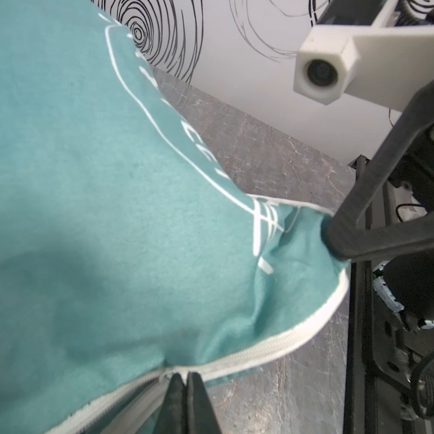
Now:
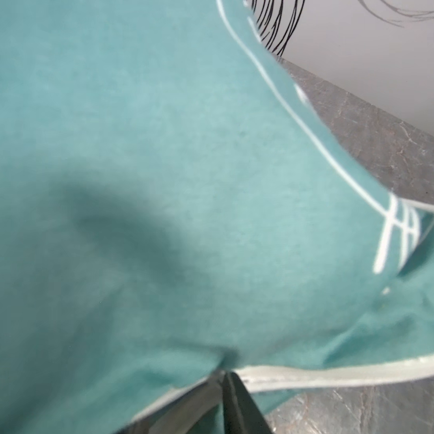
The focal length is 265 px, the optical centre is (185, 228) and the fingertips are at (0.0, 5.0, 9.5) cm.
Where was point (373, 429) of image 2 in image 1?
[288, 388]
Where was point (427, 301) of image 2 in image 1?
[299, 271]
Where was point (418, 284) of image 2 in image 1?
[289, 260]
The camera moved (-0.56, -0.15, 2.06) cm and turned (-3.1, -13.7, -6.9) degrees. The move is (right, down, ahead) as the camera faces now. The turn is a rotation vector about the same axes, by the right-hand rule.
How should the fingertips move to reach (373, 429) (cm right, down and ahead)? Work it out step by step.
Match in image 1: (288, 388)
Lens distortion: small
Corrected for the turn = (288, 388) rotated by (3.1, 13.7, 6.9) degrees = (342, 403)
Parallax in x = 342 - 373 = -31 px
Pixels from centre = 342 - 185 = 157 px
Depth = (focal length * move right - pixels from centre * move ahead) / parallax = (265 * (-0.56) - 157 * 2.06) / (-31) = (-148.4 - 323.42) / (-31) = -471.82 / (-31) = 15.2 cm
Right of the camera ~ 10.9 cm
Down from the camera ~ 10.9 cm
From the fingertips = (right, down, depth) - fingertips = (10.9, 10.9, 15.2) - (0.0, 5.0, 9.5) = (10.9, 5.9, 5.7) cm
Would the fingertips close on that exact spot? no
